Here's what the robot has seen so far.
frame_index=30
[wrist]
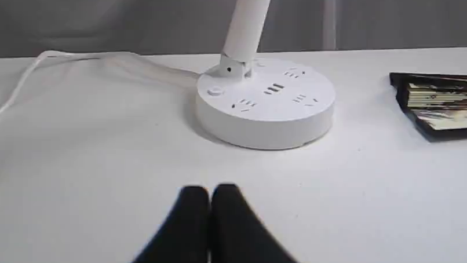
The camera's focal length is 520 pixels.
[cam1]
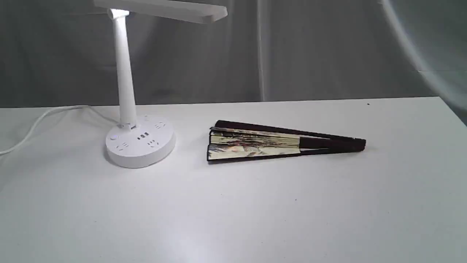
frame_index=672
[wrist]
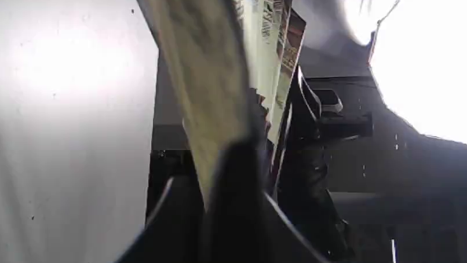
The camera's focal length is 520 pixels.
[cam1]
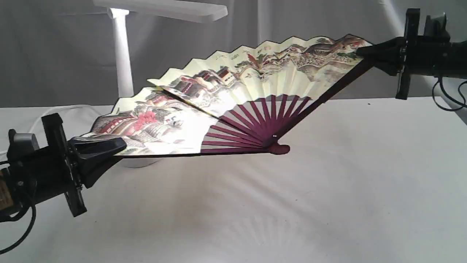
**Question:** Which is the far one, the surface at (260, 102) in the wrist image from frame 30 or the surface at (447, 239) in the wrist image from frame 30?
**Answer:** The surface at (260, 102) in the wrist image from frame 30

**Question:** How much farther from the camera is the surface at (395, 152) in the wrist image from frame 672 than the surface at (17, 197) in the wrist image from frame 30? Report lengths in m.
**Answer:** 4.664 meters

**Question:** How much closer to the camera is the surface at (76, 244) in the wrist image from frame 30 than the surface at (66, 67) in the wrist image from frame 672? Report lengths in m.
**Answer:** 0.069 meters

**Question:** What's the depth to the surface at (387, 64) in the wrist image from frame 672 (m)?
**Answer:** 2.910 meters

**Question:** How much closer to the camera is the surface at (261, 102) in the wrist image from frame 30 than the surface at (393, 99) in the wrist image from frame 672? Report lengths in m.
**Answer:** 2.379 meters

